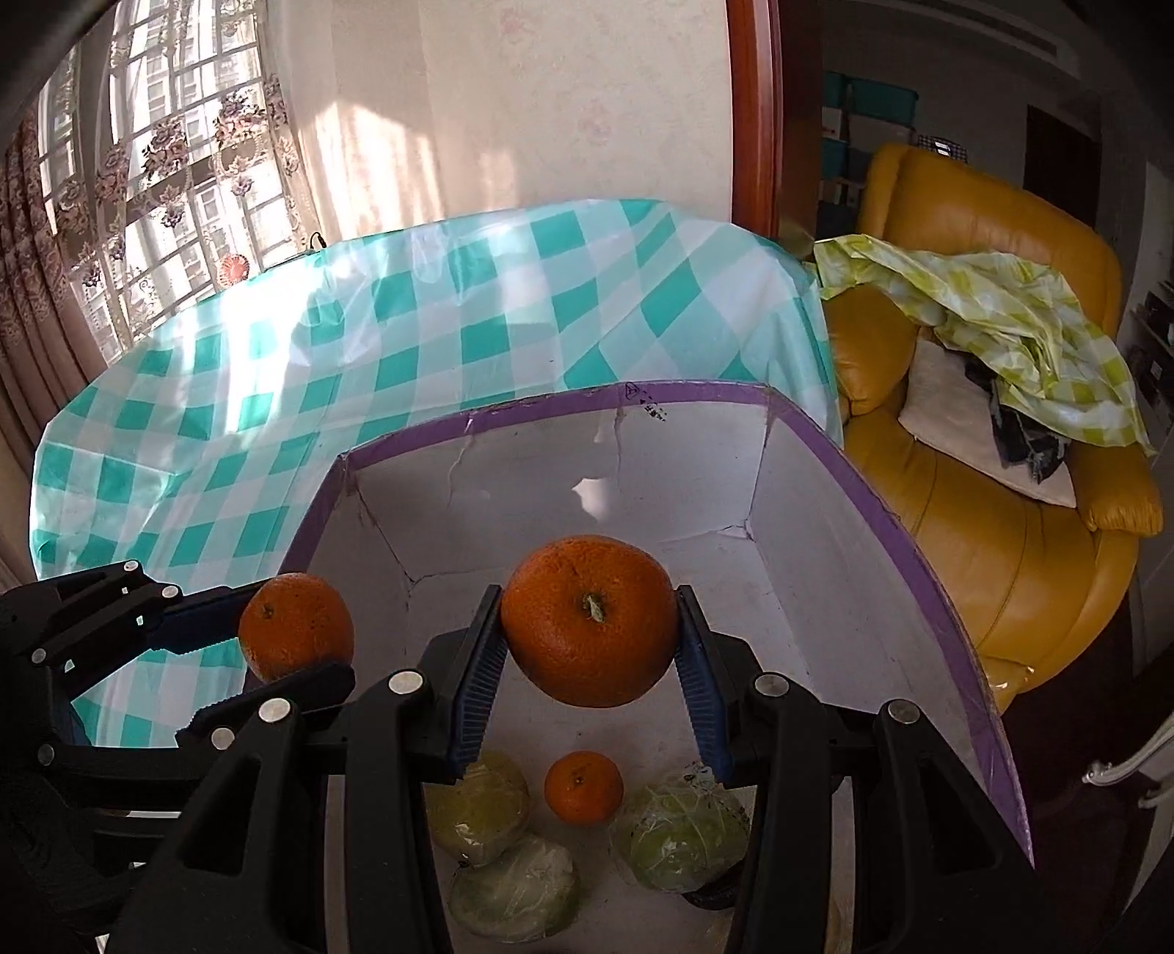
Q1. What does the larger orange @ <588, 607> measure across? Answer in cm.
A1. It measures about 4.1 cm.

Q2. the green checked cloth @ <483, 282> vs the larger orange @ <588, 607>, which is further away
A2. The farther one is the green checked cloth.

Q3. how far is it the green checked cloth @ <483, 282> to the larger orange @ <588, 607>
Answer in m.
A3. Estimated: 0.511 m.

